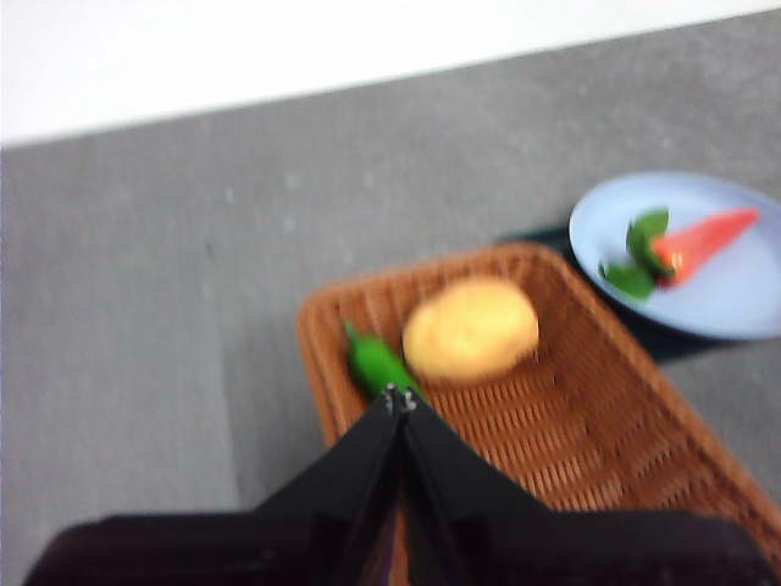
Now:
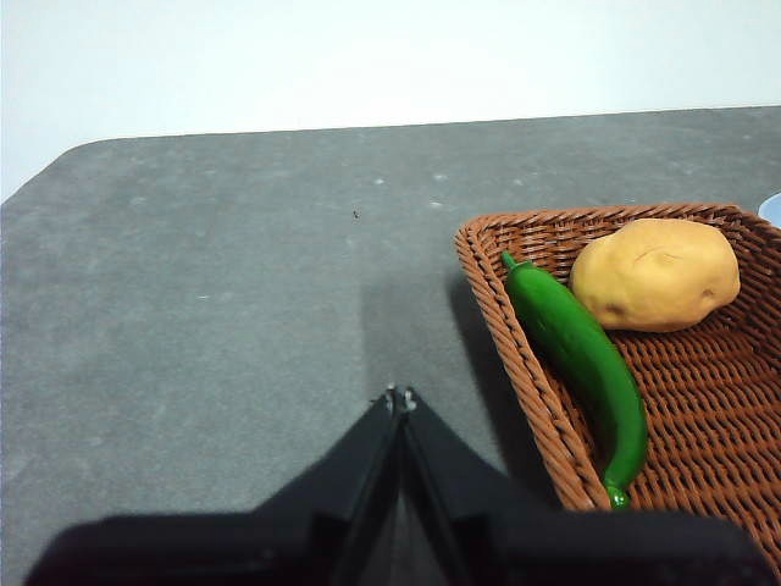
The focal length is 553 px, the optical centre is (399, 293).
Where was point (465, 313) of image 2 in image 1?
hidden
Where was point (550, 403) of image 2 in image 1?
hidden
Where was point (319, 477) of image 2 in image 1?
on the gripper
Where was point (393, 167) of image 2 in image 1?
[243, 173]
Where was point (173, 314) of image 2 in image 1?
[37, 416]
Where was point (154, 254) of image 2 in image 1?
[3, 337]
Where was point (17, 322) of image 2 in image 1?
out of view
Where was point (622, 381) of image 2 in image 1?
hidden
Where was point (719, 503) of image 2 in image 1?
hidden
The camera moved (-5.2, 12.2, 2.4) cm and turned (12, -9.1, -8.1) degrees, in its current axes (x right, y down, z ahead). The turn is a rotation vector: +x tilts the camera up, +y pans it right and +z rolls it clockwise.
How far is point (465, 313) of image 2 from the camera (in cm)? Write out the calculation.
Match in image 1: hidden, so can't triangulate
Depth by eye ≈ 37.5 cm
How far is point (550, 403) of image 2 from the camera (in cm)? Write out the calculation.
Match in image 1: hidden, so can't triangulate
Depth by eye ≈ 21.4 cm
